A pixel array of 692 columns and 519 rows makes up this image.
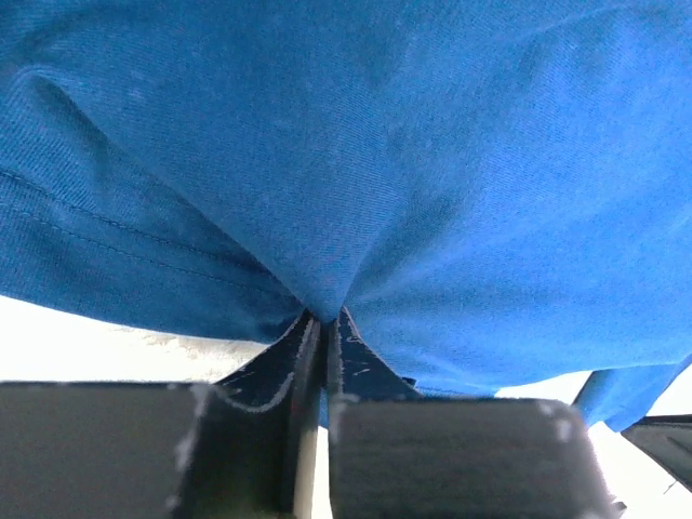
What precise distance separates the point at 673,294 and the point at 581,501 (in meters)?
0.257

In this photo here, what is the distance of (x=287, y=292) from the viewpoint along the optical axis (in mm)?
143

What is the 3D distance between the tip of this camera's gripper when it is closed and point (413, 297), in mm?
35

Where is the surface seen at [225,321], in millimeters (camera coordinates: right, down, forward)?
(-39, 19, 138)

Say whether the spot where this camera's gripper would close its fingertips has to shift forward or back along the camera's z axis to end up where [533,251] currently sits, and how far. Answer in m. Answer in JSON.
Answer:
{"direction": "forward", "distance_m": 0.026}

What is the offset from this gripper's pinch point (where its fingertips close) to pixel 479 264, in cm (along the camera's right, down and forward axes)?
(5.9, -1.7, 1.6)

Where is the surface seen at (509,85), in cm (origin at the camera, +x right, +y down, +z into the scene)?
(5.0, -5.4, 12.8)

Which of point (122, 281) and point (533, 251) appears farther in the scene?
point (533, 251)

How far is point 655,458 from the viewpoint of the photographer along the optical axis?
36.1cm

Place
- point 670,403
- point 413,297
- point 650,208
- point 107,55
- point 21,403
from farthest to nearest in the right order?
point 670,403 → point 650,208 → point 413,297 → point 107,55 → point 21,403

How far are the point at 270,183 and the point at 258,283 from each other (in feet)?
0.117

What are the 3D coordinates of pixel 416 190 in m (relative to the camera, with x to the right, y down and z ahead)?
(0.023, -0.023, 0.136)

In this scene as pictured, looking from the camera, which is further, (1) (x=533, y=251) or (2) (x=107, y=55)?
(1) (x=533, y=251)

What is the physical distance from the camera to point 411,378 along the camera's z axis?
7.82 inches

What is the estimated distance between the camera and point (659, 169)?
174 mm

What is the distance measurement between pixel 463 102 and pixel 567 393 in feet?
0.846

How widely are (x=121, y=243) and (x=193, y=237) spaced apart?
19mm

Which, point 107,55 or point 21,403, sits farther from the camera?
point 107,55

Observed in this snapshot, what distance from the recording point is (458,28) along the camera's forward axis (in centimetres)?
11.3

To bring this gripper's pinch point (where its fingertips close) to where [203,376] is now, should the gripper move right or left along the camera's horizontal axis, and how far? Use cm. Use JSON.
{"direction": "left", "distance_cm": 4.3}

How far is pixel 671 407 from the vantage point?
43.9 cm

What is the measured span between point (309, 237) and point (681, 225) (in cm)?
19.1

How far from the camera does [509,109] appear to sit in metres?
0.131

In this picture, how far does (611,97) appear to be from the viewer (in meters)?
0.145

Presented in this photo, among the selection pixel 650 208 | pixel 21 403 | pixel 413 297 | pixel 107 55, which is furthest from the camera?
pixel 650 208

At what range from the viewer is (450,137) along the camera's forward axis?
0.130 meters
